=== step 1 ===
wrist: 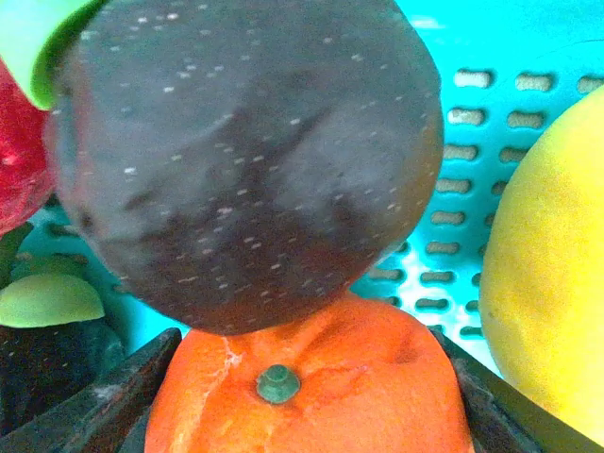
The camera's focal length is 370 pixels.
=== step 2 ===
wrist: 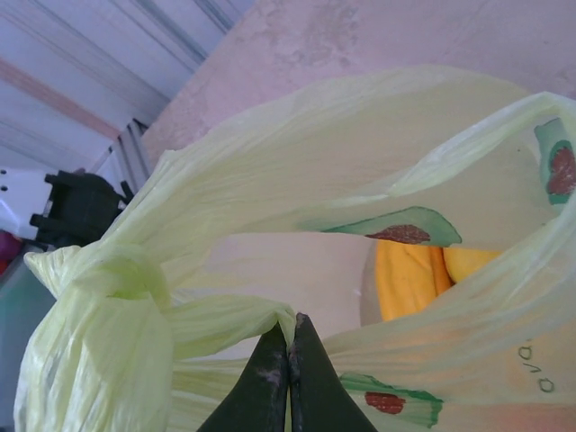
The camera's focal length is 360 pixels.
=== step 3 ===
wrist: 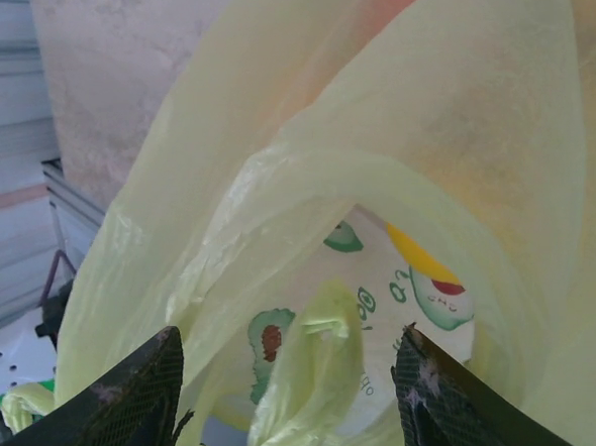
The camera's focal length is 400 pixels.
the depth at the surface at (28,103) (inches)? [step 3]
It's 23.5 in away.
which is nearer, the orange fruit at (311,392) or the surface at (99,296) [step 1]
The orange fruit at (311,392), it seems.
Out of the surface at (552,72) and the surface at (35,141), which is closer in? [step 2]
It looks like the surface at (552,72) is nearer.
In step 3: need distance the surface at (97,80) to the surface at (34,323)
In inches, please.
Just about 10.9 in.
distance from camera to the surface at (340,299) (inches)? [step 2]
12.2 in from the camera.
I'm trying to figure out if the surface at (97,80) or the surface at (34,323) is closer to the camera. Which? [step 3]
The surface at (34,323) is nearer.
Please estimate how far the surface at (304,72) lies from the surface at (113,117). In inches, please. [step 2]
I get 16.6 in.
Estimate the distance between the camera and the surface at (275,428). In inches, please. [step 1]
Estimated at 2.5 in.
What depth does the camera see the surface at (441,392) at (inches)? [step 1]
That's 2.8 in.
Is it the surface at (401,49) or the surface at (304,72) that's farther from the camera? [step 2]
The surface at (304,72), I'd say.
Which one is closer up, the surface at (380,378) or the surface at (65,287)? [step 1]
The closer one is the surface at (380,378).
